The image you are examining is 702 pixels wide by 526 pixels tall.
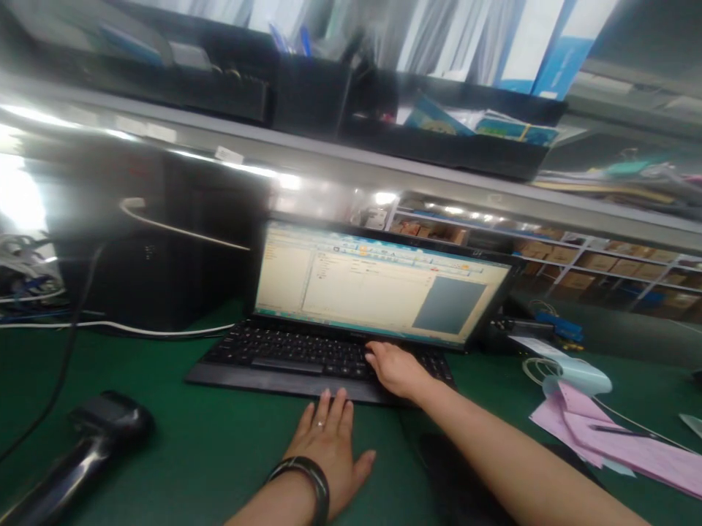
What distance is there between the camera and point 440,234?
5018 millimetres

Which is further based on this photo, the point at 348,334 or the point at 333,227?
the point at 348,334

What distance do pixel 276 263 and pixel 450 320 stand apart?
471mm

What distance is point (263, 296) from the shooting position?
0.434m

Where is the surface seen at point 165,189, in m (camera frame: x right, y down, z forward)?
(-0.253, -0.134, 0.338)

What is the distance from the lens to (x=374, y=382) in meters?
0.384

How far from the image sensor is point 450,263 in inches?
14.90

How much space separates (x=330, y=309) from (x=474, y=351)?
16.16 inches

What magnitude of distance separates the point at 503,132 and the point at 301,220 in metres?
0.301

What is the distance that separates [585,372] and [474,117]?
23.62 inches

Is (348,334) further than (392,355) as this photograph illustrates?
Yes

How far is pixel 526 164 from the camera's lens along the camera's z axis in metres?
0.273

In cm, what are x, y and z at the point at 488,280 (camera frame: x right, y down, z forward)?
(23.7, 4.0, 38.1)

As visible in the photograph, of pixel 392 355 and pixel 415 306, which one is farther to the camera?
pixel 415 306

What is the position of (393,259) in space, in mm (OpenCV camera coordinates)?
(72, -7, 385)

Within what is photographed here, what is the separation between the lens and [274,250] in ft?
1.312

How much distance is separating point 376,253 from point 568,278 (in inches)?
277.06

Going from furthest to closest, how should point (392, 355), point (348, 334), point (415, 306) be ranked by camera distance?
point (348, 334) > point (415, 306) > point (392, 355)

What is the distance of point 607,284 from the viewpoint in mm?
7124

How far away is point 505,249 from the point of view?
86.5 cm

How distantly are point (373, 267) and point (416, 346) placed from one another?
26.4 cm

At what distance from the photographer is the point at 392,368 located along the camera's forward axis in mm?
351

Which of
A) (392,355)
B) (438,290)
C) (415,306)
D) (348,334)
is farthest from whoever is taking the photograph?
(438,290)
